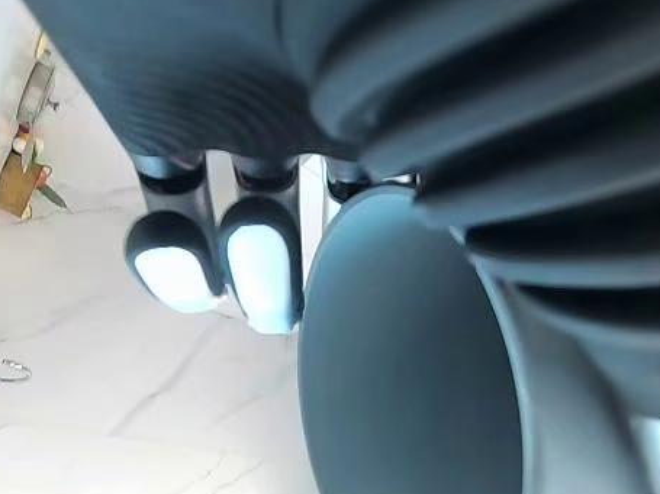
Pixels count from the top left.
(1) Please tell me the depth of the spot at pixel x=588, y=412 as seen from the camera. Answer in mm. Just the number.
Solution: 70
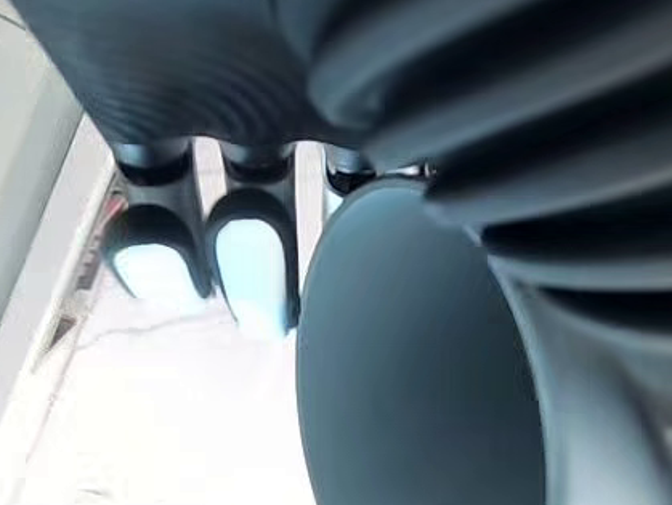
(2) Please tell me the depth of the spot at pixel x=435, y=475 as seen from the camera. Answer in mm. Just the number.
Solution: 126
